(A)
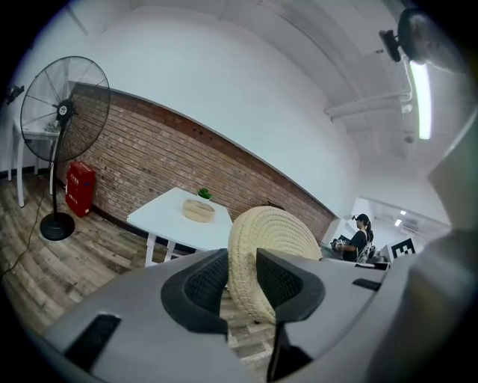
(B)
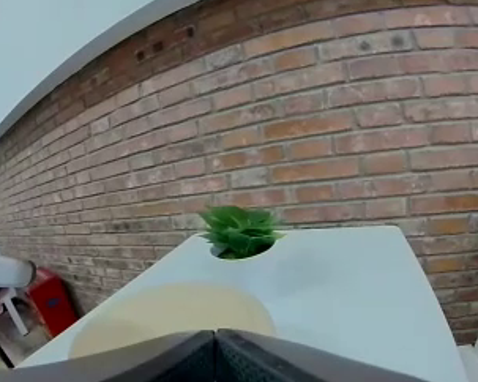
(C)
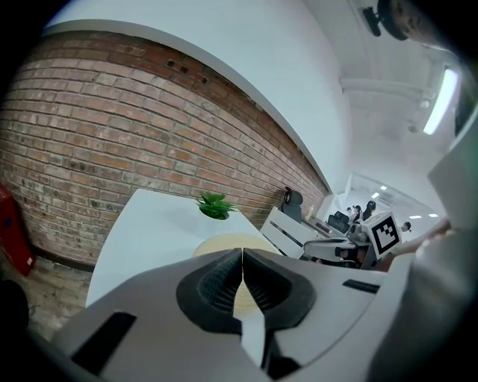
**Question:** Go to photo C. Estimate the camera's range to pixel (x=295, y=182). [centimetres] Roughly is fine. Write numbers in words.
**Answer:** one hundred twenty-three centimetres

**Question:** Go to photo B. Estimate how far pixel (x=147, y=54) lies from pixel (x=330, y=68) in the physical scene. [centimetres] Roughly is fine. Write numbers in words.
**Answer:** fifty-six centimetres

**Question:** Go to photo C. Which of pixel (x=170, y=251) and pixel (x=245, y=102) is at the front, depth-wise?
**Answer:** pixel (x=170, y=251)

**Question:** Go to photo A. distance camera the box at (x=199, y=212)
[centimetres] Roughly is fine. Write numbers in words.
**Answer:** sixty-six centimetres

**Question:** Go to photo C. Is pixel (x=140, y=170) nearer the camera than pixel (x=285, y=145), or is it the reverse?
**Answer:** pixel (x=140, y=170)

